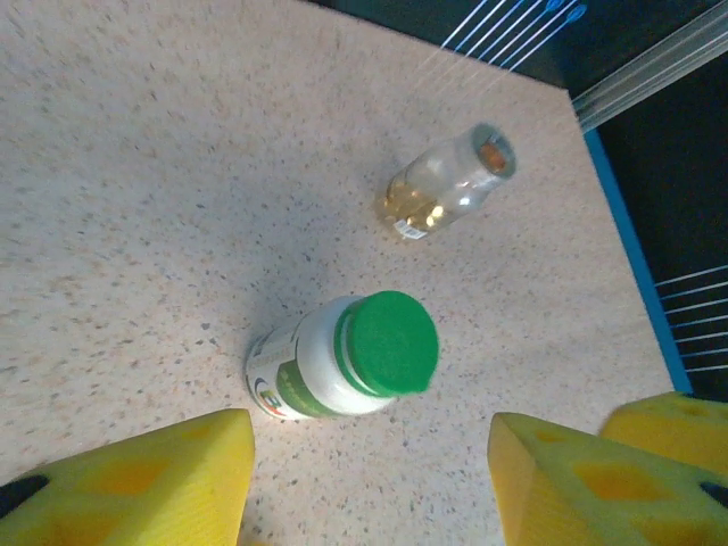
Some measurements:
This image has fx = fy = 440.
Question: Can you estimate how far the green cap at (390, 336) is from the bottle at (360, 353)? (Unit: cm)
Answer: 1.5

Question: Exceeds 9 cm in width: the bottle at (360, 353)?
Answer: no

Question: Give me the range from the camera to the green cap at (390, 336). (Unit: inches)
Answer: 6.5

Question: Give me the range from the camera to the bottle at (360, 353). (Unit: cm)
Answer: 15.7

